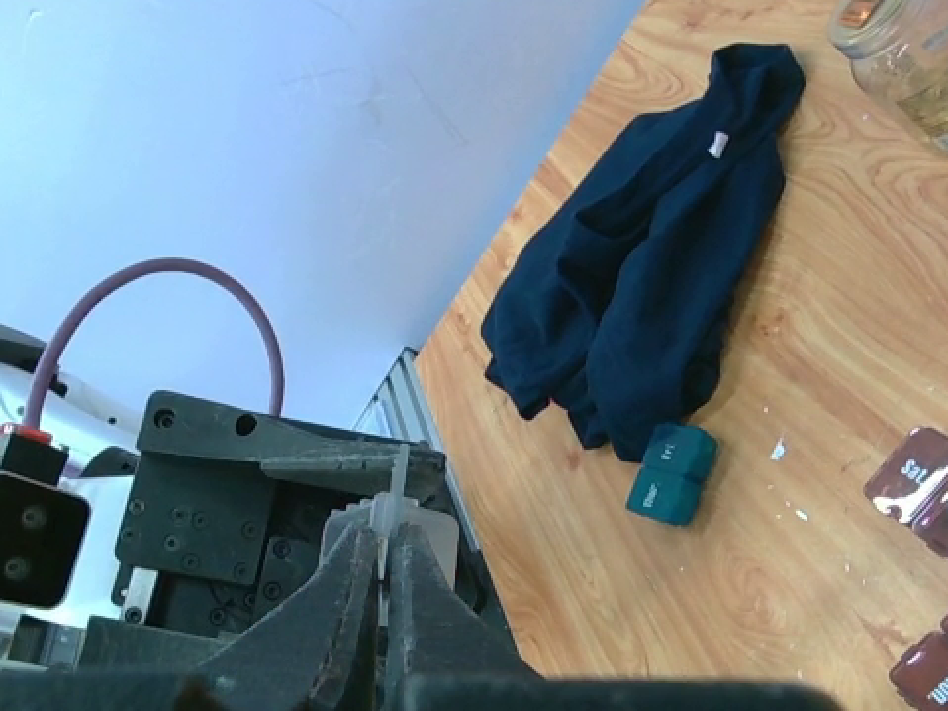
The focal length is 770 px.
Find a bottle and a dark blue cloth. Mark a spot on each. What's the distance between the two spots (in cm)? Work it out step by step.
Bottle: pixel (923, 50), depth ≈ 34.4 cm
Dark blue cloth: pixel (606, 321), depth ≈ 48.8 cm
Gap in the image plane ≈ 14.9 cm
Depth gap = 48.8 - 34.4 = 14.4 cm
Straight-line distance = √(gap in the image plane² + depth gap²) = √(14.9² + 14.4²) = 20.7 cm
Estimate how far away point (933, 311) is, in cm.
36.8
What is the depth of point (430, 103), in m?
0.77
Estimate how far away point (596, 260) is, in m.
0.51
